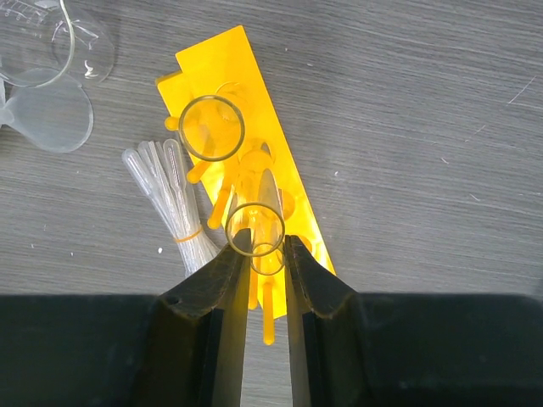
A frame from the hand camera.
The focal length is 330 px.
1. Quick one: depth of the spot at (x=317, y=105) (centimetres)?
It's roughly 26.9 centimetres from the lens.
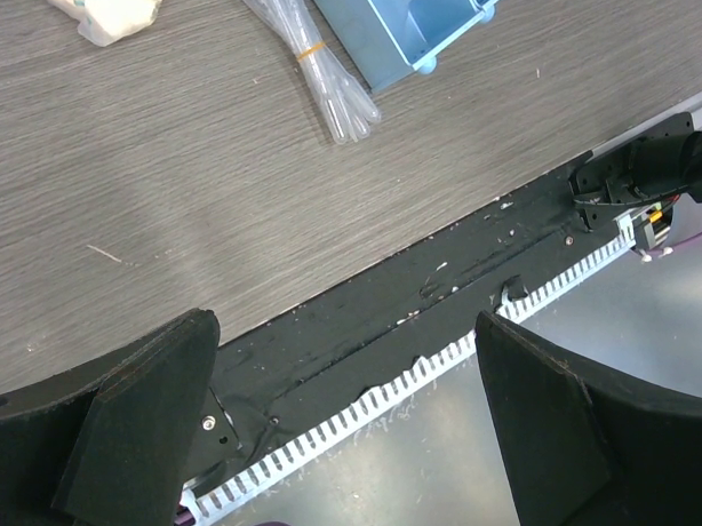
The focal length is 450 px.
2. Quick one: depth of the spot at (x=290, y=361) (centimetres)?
It's roughly 37.4 centimetres from the lens.
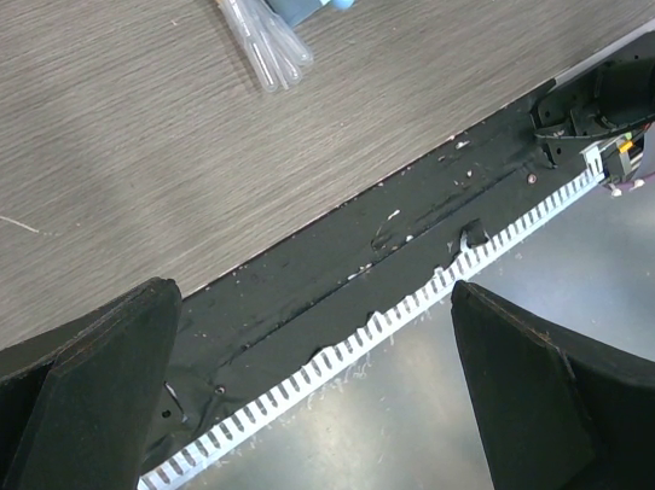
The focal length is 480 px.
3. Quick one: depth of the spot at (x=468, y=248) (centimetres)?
It's roughly 44.1 centimetres from the lens.
